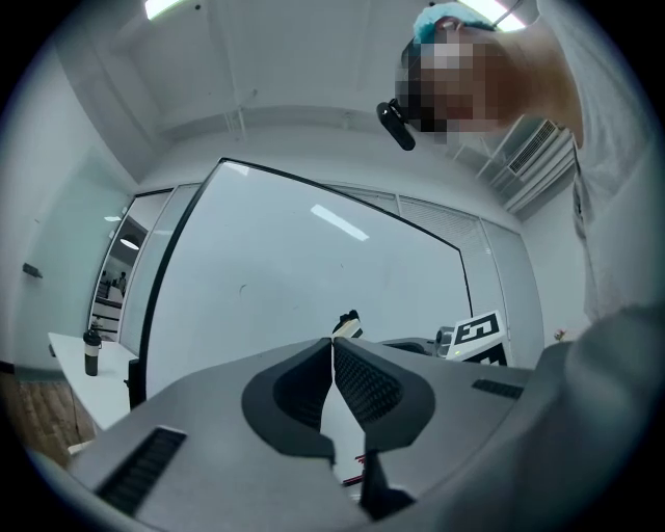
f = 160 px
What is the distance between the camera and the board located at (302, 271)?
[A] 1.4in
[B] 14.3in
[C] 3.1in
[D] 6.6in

B

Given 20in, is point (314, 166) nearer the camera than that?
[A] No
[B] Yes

A

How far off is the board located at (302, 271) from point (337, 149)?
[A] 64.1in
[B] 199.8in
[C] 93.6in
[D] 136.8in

A

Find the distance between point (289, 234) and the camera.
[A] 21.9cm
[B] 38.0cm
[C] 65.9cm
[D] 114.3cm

B

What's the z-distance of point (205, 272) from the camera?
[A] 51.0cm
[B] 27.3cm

B

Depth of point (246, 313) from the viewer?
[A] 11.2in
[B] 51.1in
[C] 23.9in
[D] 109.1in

A

